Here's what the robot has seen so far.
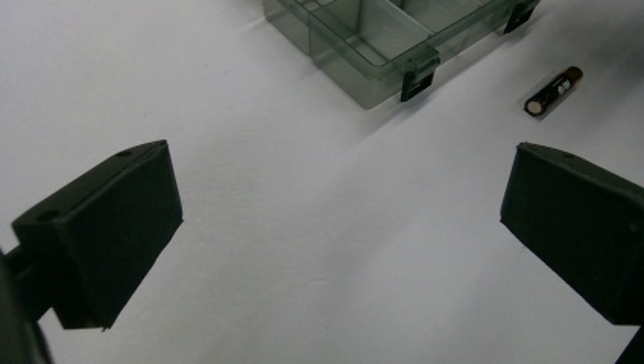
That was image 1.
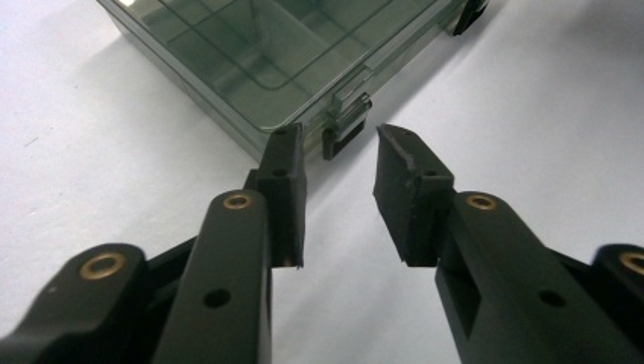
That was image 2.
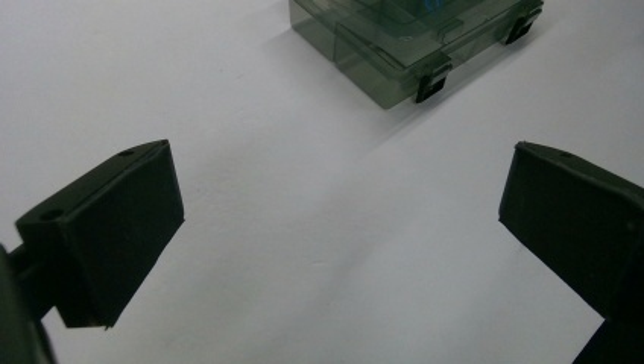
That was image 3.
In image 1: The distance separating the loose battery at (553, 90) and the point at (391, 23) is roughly 12 cm.
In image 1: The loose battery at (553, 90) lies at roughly 22 cm from the camera.
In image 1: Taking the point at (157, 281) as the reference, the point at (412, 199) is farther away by 3 cm.
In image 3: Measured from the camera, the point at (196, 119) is 24 cm away.
